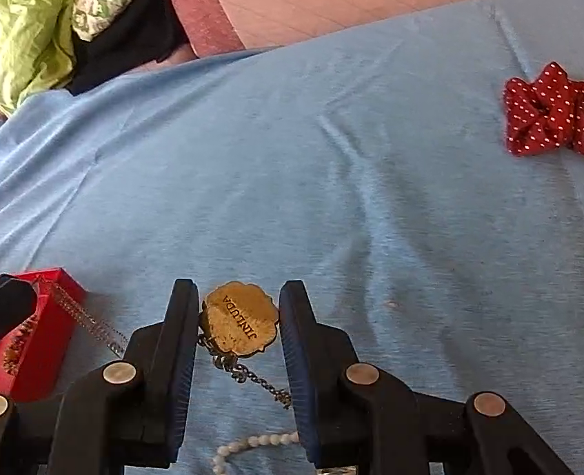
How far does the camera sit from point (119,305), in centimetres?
About 31.7 cm
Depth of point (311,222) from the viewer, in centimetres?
About 30.0 cm
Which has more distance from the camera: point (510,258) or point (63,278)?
Point (63,278)
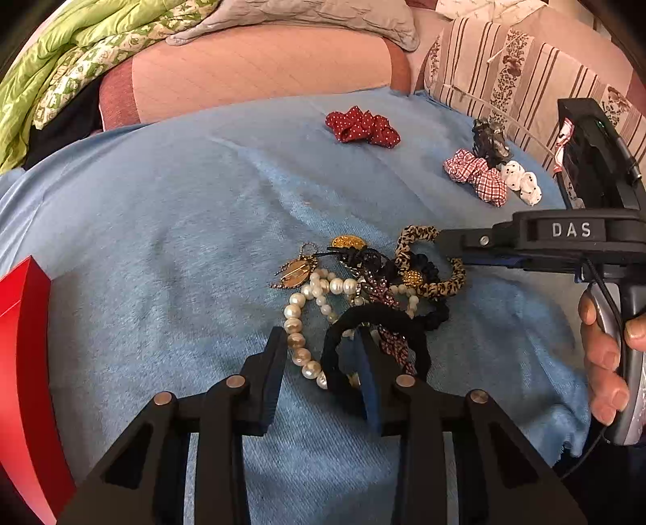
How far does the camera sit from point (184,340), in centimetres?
About 12.4 cm
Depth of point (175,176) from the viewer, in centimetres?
About 21.9 cm
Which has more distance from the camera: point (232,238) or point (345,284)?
Point (232,238)
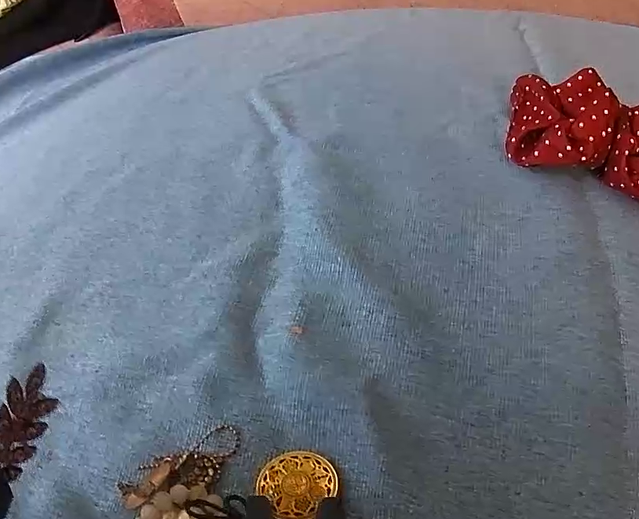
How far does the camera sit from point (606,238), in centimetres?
About 18.4 cm
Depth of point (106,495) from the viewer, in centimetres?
About 14.0 cm
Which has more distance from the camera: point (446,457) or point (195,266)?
Point (195,266)
